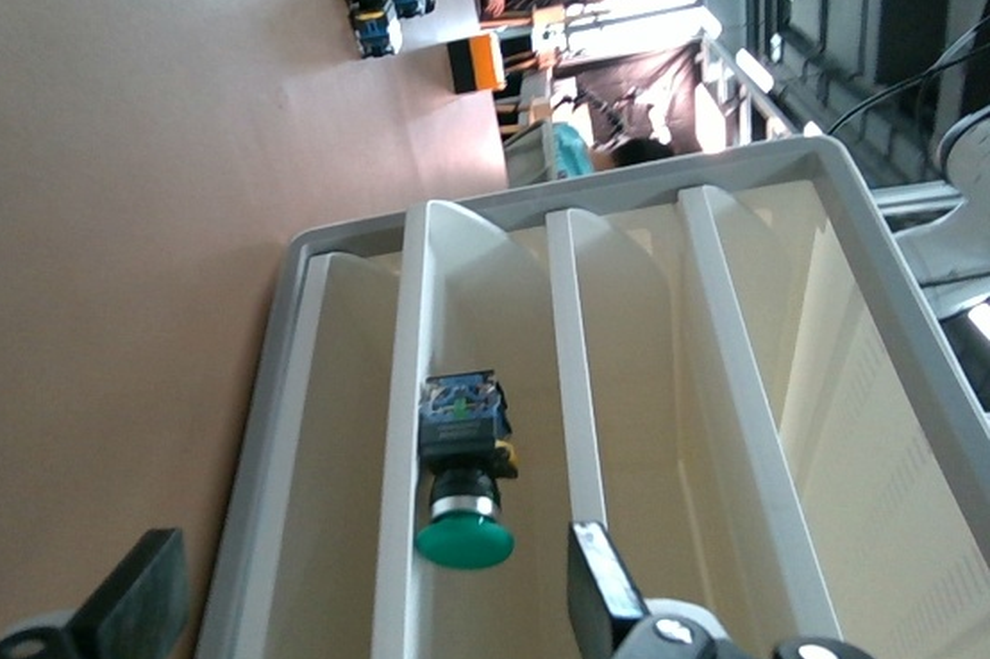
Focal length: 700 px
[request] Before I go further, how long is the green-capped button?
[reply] approximately 3.5 centimeters
